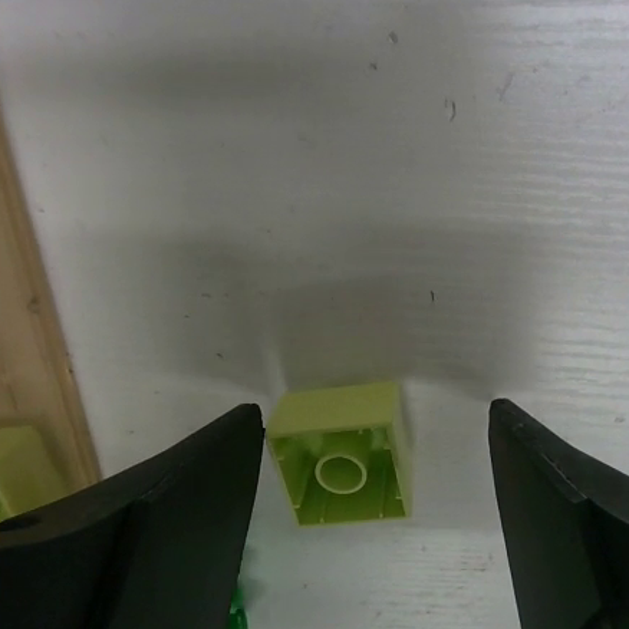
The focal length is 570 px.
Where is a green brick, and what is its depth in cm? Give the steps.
Location: (336, 440)
Endpoints: (332, 388), (346, 522)
Apparent size = sqrt((346 - 332)^2 + (522 - 388)^2) = 135 px
Real size ≈ 3.5 cm
Depth = focal length * real size / apparent size = 570 * 3.5 / 135 = 14.8 cm
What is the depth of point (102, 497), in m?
0.09
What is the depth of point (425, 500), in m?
0.17
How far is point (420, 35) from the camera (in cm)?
11.7
